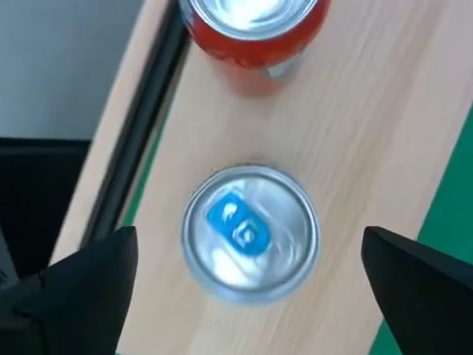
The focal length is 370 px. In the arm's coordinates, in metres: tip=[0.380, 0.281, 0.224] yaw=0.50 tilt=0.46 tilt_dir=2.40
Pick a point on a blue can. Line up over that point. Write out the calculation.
Blue can: at (250, 233)
Spot straight below the gripper: (258, 235)
Offset right in the image ≈ -0.003 m
Offset up in the image ≈ 0.001 m
Image right, in the arm's axes = (cos(yaw), sin(yaw)) = (cos(0.50), sin(0.50)) = (0.878, 0.479)
Image up, in the arm's axes = (-sin(yaw), cos(yaw)) = (-0.479, 0.878)
Move = offset right × image right + offset up × image up = -0.003 × (0.878, 0.479) + 0.001 × (-0.479, 0.878) = (-0.003, -0.001) m
Target = tip + move = (0.380, 0.281) + (-0.003, -0.001) = (0.377, 0.280) m
Distance to move = √((-0.003)² + (-0.001)²) = 0.003 m
Already lined up (within 0.02 m)? 0.003 < 0.02, so yes
